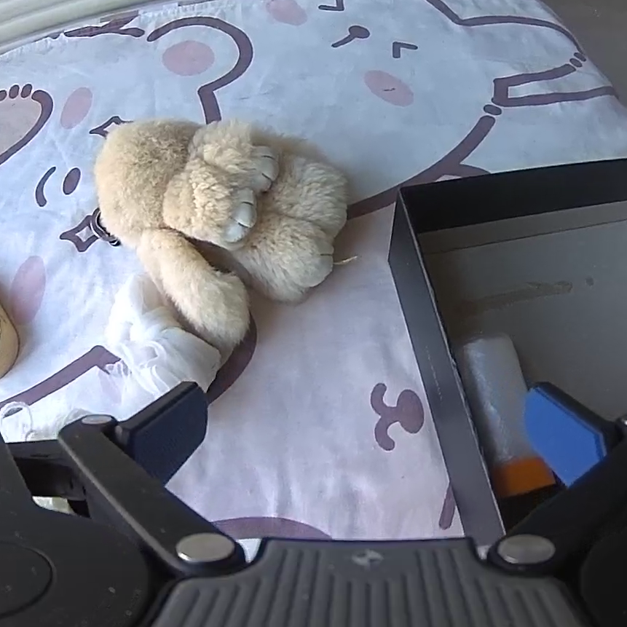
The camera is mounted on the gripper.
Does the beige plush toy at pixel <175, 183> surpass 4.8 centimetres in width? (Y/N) Y
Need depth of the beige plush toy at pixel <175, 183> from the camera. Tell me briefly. 27.8 centimetres.
